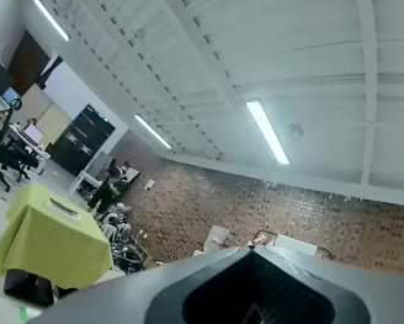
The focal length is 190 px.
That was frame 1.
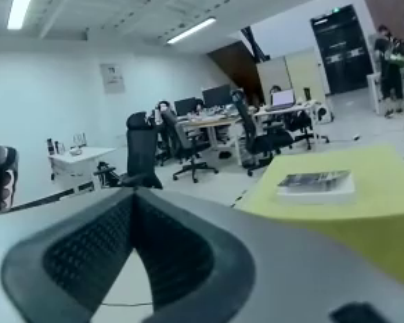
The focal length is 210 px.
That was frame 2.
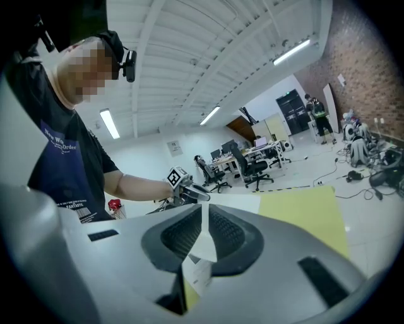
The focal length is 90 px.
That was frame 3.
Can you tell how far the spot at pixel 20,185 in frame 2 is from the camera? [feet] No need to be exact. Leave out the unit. 8
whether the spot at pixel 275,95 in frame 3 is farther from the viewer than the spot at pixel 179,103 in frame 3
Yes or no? yes
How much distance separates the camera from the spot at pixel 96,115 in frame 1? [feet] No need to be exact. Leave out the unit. 30
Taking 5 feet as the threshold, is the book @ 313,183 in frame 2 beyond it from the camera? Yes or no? no
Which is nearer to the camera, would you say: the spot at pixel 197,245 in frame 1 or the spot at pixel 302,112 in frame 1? spot at pixel 302,112 in frame 1
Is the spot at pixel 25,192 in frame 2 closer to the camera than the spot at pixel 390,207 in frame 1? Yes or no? no
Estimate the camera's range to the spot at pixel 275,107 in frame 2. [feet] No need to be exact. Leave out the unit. 10
